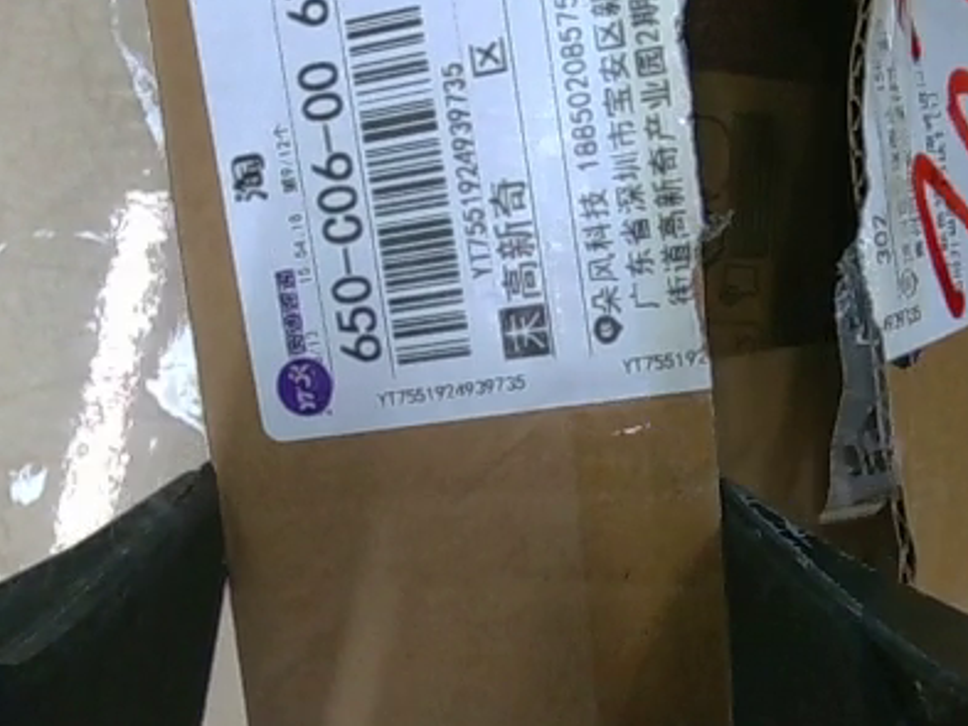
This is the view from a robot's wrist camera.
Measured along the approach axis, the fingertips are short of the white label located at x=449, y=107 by 2.5 cm.
